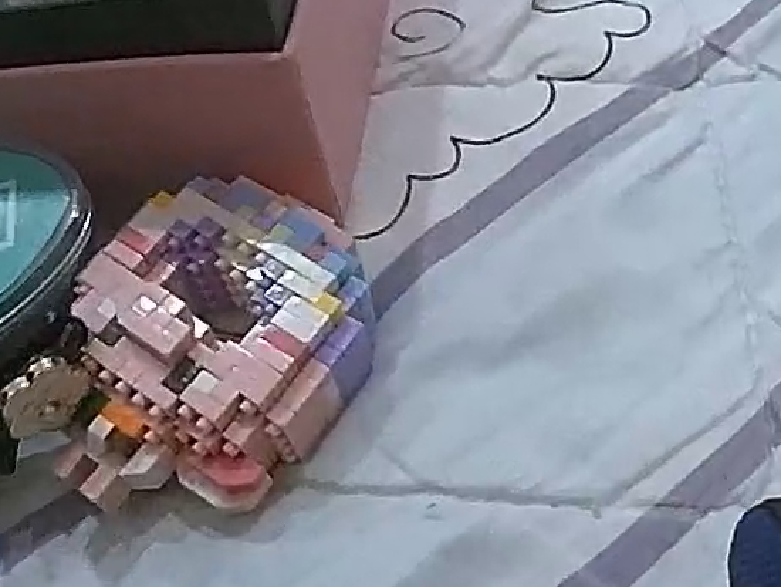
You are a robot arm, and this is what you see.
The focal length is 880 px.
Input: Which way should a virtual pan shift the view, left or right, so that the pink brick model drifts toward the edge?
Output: right
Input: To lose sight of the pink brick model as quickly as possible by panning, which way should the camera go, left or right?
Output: right
